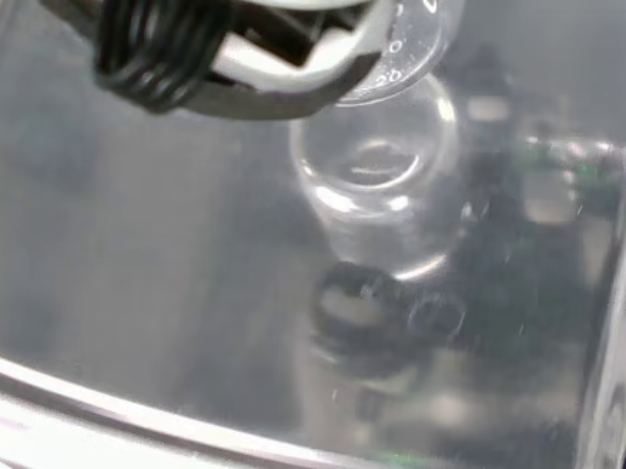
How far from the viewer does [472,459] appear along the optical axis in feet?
0.633

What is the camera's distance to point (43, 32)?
0.235 m

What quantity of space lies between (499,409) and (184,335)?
0.076 m

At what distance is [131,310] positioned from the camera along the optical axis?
21.5 centimetres

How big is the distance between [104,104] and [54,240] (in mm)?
37

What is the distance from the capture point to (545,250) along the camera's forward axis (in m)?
0.205

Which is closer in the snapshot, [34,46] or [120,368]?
[120,368]

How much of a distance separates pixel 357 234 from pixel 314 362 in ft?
0.109

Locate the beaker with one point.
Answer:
[385, 174]

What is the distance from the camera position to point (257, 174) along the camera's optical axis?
22.0cm

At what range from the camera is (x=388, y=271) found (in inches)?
8.25

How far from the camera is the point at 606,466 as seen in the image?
0.186m

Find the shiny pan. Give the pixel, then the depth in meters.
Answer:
(99, 258), 0.219 meters

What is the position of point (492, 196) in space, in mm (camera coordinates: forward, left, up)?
(211, -44, 9)

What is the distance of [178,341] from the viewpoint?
0.692 ft

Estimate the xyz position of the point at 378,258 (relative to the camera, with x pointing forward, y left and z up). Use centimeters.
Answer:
(21.1, -1.6, -0.6)

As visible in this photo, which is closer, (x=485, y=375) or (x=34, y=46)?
(x=485, y=375)

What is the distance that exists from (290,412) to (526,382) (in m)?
0.055
